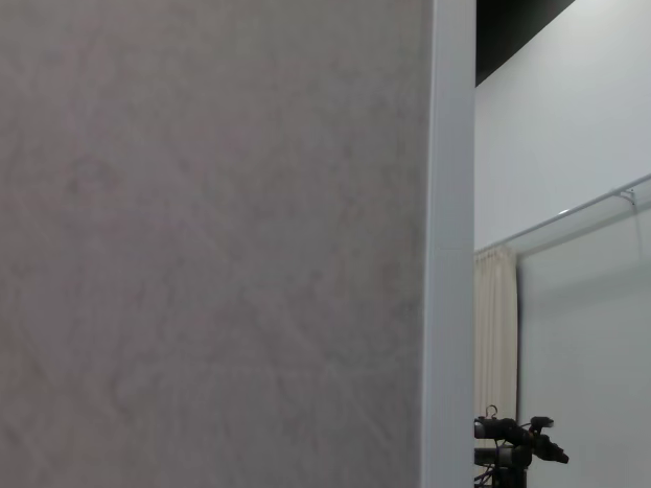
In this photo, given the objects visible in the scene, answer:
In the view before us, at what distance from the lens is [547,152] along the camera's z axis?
11.685ft

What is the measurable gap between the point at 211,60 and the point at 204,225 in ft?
0.61

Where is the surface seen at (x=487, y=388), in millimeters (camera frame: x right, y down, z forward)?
(876, 781, 3425)

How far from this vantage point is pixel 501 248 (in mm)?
3572

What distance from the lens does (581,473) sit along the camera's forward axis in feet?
9.32

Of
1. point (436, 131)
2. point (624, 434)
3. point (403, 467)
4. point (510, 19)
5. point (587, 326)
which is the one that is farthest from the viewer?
point (510, 19)

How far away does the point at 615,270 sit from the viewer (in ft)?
9.47

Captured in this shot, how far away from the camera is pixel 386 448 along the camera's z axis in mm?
653

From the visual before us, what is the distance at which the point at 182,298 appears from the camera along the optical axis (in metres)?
0.62

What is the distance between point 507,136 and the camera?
12.970 feet

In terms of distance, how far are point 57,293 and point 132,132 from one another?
17.4cm

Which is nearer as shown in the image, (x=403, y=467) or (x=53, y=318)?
(x=53, y=318)

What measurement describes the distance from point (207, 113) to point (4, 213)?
21.9 centimetres

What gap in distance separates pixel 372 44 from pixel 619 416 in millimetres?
2464

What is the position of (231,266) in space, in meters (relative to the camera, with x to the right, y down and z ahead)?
(-0.095, 0.023, 0.643)

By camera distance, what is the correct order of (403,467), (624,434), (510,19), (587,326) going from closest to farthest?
(403,467) < (624,434) < (587,326) < (510,19)

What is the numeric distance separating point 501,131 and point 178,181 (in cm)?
367.4

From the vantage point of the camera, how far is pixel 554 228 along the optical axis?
3.32 m

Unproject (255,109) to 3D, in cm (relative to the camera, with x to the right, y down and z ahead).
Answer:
(-7.7, -14.8, 69.5)

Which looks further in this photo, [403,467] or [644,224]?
[644,224]

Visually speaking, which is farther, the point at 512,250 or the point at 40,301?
the point at 512,250

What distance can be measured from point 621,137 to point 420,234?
2.72 m

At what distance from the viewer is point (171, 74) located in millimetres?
670
